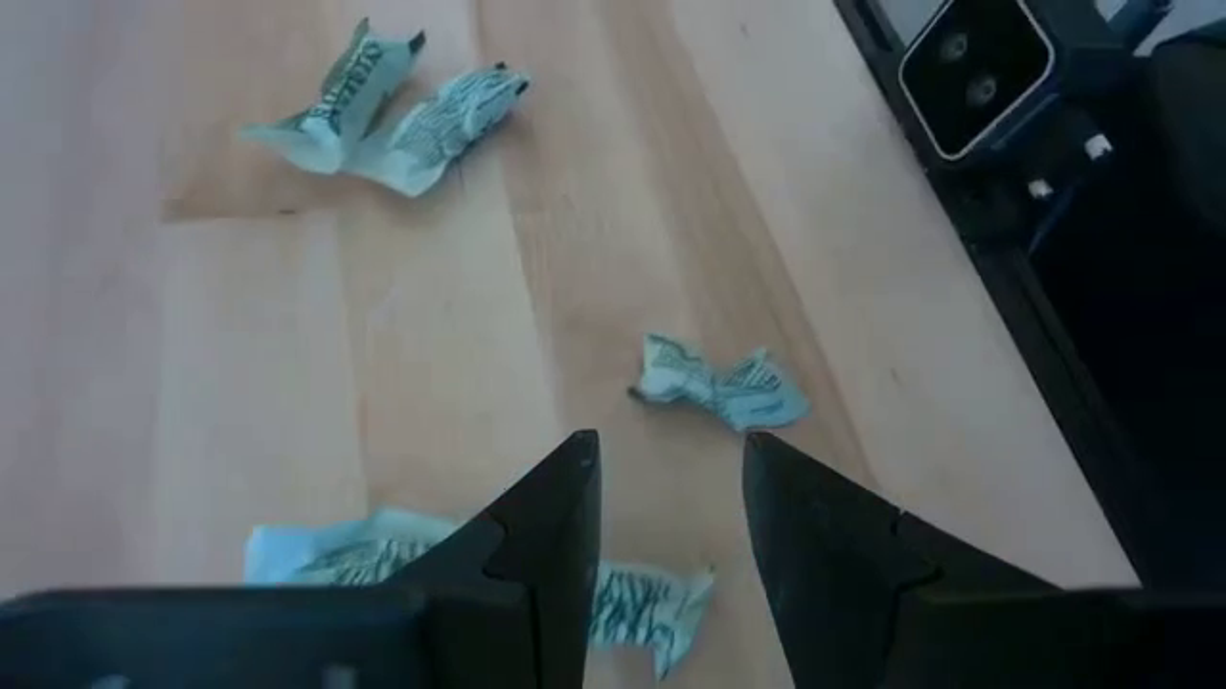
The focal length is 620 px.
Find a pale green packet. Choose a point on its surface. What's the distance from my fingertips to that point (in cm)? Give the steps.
Where the fingertips would meet: at (676, 458), depth ≈ 11.0 cm
Pale green packet: at (407, 154), depth ≈ 17.0 cm
Forward = object depth - fingertip depth = 17.0 - 11.0 = 6.0 cm
Right of the fingertips ≈ -6.8 cm
Down from the fingertips ≈ -7.3 cm
Straight-line distance = sqrt(forward^2 + right^2 + down^2) = sqrt(6.0^2 + (-6.8)^2 + (-7.3)^2) = 11.6 cm
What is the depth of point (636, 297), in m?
0.172
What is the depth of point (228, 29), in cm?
18.7
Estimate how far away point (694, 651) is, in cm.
13.8
